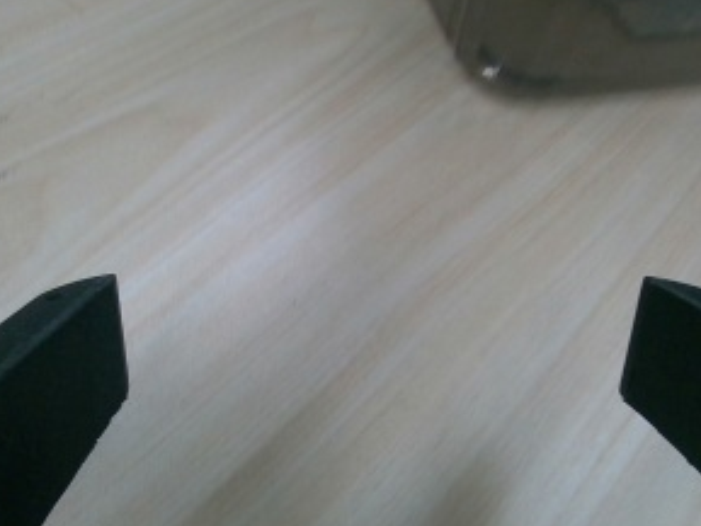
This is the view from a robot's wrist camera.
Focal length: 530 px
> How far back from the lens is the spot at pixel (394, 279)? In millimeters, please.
154 mm
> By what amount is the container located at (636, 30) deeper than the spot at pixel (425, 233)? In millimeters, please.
56 mm
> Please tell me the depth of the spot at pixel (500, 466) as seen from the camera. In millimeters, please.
131 mm
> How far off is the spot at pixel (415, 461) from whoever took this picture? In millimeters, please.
130 mm
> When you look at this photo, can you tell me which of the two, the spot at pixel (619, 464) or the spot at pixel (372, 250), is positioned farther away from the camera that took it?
The spot at pixel (372, 250)
